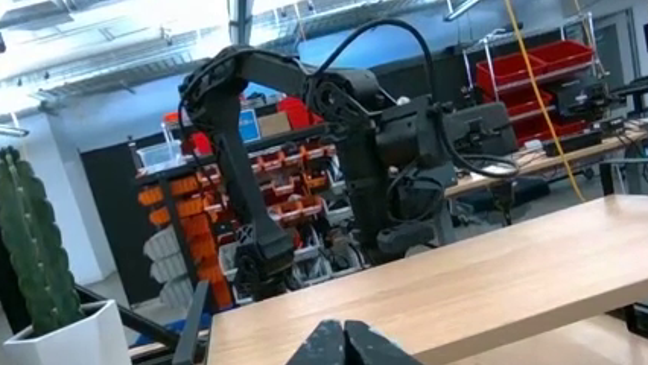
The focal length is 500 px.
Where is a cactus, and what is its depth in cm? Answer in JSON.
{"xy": [25, 212], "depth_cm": 61.2}
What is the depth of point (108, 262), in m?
5.02
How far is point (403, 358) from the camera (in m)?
0.09
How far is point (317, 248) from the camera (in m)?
2.41
